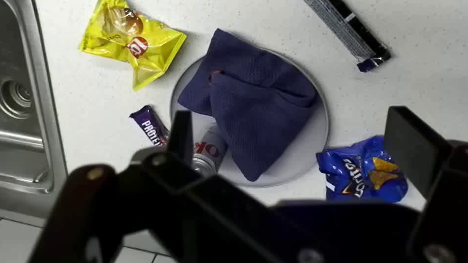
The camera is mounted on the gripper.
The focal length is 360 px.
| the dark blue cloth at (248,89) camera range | 54 centimeters. |
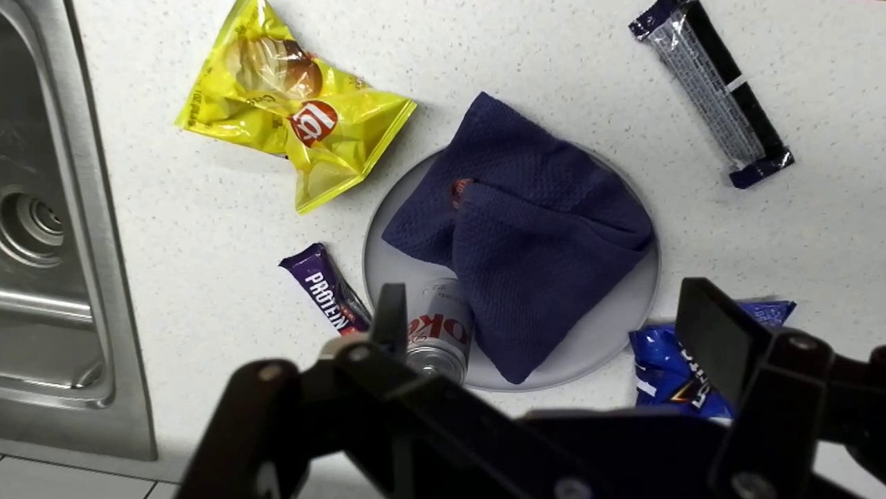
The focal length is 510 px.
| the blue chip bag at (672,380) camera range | 46 centimeters. |
